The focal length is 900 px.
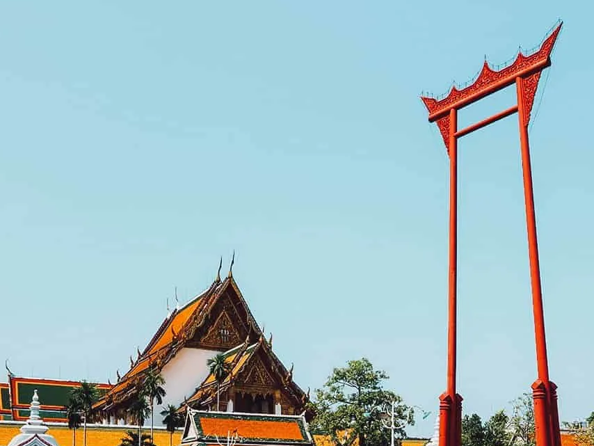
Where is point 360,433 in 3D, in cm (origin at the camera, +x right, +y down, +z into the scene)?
(289, 960, 4080)

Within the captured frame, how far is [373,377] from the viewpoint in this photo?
4135cm

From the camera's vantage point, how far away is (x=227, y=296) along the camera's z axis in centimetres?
5925

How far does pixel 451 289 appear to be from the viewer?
32.6 meters

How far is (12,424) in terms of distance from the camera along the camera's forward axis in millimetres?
47885

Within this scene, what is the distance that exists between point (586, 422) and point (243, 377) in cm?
2210

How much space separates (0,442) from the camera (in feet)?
152

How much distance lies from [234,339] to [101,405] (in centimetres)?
964

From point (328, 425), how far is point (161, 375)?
18.1m

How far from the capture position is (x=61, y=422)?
51.6 metres

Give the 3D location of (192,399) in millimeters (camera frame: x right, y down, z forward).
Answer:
(-6474, 10941, 55052)

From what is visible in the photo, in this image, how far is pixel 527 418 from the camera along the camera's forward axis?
50297mm

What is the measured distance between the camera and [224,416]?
44.7 meters

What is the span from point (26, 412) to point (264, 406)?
14731 mm

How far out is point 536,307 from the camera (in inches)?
1166

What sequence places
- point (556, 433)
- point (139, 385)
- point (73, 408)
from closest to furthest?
point (556, 433) < point (73, 408) < point (139, 385)

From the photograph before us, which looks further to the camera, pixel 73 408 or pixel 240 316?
pixel 240 316

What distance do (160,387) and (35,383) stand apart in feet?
36.3

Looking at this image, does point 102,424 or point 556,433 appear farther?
point 102,424

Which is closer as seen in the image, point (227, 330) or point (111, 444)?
point (111, 444)

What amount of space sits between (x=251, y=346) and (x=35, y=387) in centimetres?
1436

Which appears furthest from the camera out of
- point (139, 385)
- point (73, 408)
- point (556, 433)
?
point (139, 385)

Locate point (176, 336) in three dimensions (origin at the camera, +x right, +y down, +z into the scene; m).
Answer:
(-7.76, 7.30, 57.26)
